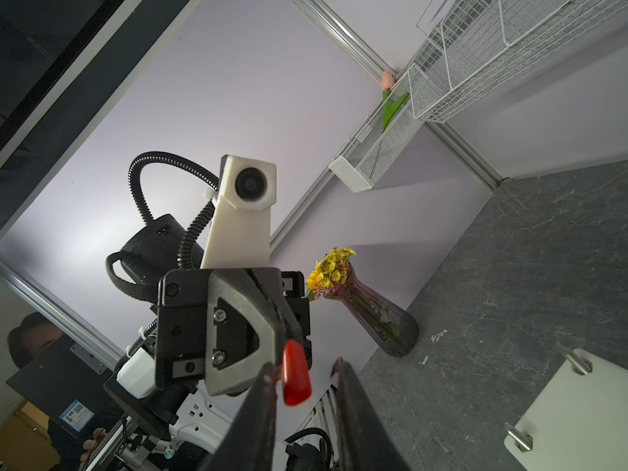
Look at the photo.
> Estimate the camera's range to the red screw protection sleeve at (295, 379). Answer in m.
Roughly 0.098m.
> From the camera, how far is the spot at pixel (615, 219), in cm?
Maybe 42.0cm.
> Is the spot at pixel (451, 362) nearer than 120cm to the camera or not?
Yes
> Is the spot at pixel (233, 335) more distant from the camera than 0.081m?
Yes
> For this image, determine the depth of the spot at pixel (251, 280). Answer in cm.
Around 15.3cm.
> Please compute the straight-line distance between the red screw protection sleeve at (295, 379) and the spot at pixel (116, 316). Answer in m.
The distance is about 0.806m.
